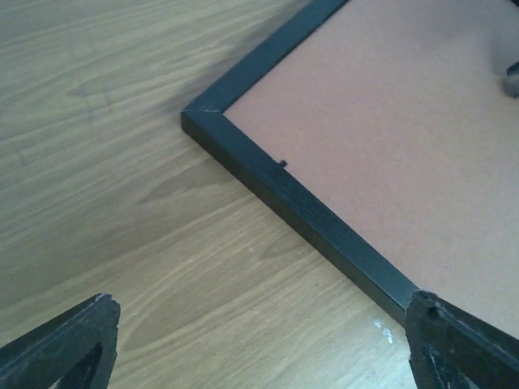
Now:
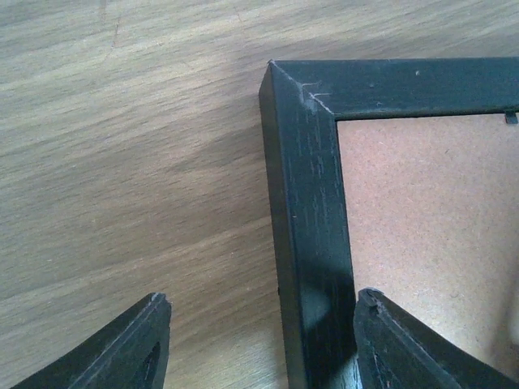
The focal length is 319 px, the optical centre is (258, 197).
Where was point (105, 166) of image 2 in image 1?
[101, 206]
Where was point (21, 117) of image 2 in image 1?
[52, 187]
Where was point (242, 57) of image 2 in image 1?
[169, 138]
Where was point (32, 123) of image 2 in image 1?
[58, 190]
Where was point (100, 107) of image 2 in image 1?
[95, 176]
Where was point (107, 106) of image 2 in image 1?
[98, 175]
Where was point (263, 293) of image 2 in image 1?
[199, 261]
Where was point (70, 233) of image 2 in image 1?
[86, 245]
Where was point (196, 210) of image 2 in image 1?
[155, 222]
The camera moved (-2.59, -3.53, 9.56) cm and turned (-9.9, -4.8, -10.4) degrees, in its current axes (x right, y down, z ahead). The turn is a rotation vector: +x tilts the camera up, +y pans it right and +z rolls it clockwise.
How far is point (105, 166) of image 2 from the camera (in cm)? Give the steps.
Same point in image 1: (101, 206)
Lens distortion: small
Without the rotation = (101, 206) rotated by (9.9, 4.8, 10.4) degrees = (136, 126)
Shift in y = 126 − 166 = -40 px
Pixels from centre = 126 − 197 = -71 px
Depth = (focal length × move down − pixels from centre × move ahead) ÷ shift = (319 × (-3.53) − (-71) × 9.56) ÷ (-40) = (-1126.07 − (-678.76)) ÷ (-40) = -447.31 ÷ (-40) = 11.2 cm
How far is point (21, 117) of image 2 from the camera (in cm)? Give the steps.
Same point in image 1: (52, 187)
Lens distortion: small
Without the rotation = (52, 187) rotated by (9.9, 4.8, 10.4) degrees = (92, 99)
Shift in x = 92 − 21 = 71 px
Pixels from centre = 92 − 258 = -166 px
Depth = (focal length × move right − pixels from centre × move ahead) ÷ shift = (319 × (-2.59) − (-166) × 9.56) ÷ 71 = (-826.21 − (-1586.96)) ÷ 71 = 760.75 ÷ 71 = 10.7 cm
